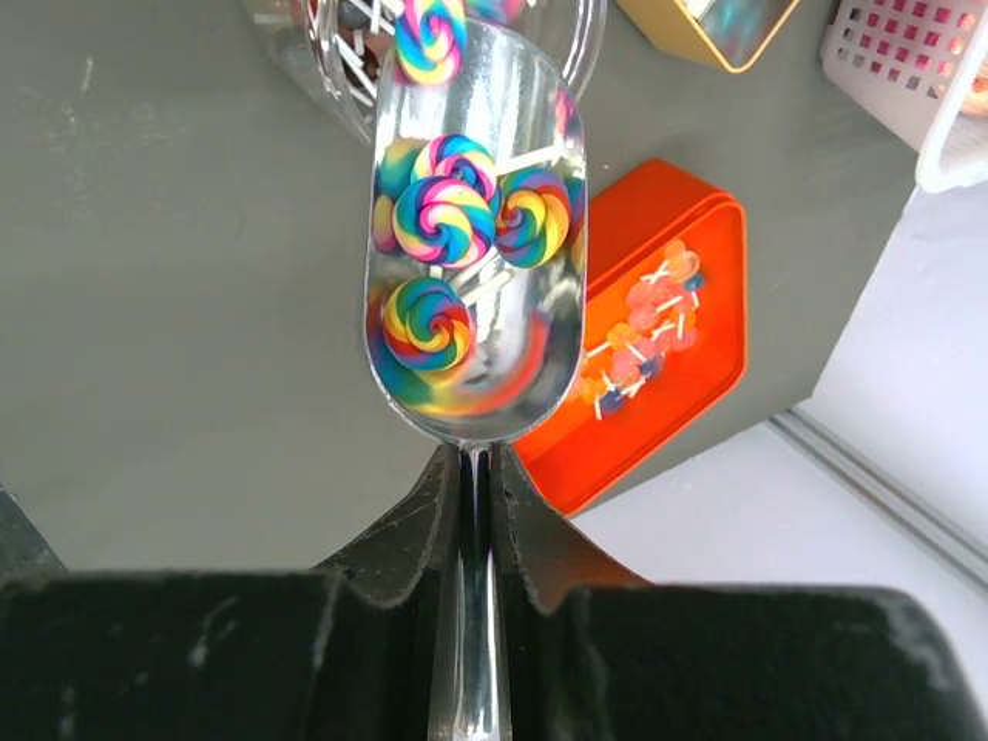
Question: Left/right offset of the shiny metal scoop near column 510, row 99 with respect to the end effector? [mm]
Answer: 7 mm right

Question: how far till the fingertips are even with the shiny metal scoop near column 510, row 99
[mm]
Answer: 39 mm

